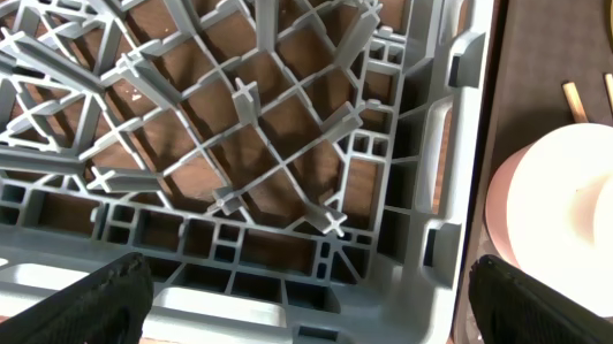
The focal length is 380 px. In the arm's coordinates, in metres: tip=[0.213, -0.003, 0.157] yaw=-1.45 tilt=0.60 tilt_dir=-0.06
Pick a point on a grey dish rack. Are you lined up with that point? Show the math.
Grey dish rack: at (366, 298)
Where the gripper would land, going straight down: (277, 225)
Gap right in the image: about 0.052 m
Gap up in the image: about -0.041 m
Image right, in the arm's axes = (cos(yaw), sin(yaw)) = (cos(-1.45), sin(-1.45)) = (0.121, -0.993)
Image up, in the arm's axes = (-sin(yaw), cos(yaw)) = (0.993, 0.121)
Move = gap right * image right + gap up * image up = 0.052 * (0.121, -0.993) + (-0.041) * (0.993, 0.121) = (-0.034, -0.057) m
Goal = tip + move = (0.213, -0.003) + (-0.034, -0.057) = (0.179, -0.060) m
Distance to move = sqrt((-0.034)^2 + (-0.057)^2) = 0.066 m
Lined up (within 0.02 m)? 0.066 >= 0.02, so no
